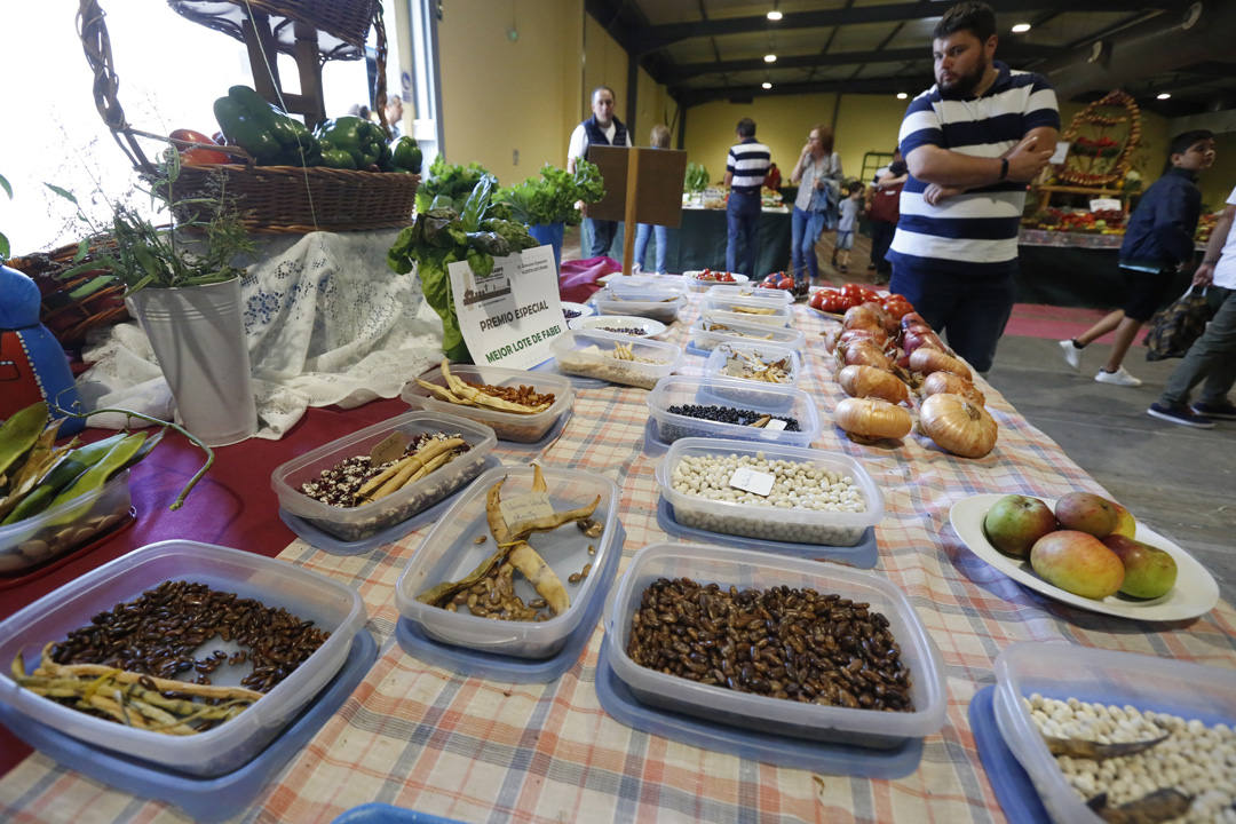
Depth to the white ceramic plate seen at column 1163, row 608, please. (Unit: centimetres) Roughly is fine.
49 cm
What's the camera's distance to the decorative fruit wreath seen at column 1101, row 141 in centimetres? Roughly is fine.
344 cm
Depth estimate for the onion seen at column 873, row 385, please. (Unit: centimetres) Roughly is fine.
81 cm
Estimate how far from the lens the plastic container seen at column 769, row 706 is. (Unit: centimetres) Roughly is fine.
40 cm
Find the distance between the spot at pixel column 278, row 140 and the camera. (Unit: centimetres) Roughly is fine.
70 cm
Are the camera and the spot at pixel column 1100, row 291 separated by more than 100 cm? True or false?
true
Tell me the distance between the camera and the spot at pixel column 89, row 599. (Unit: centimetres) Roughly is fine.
46 cm
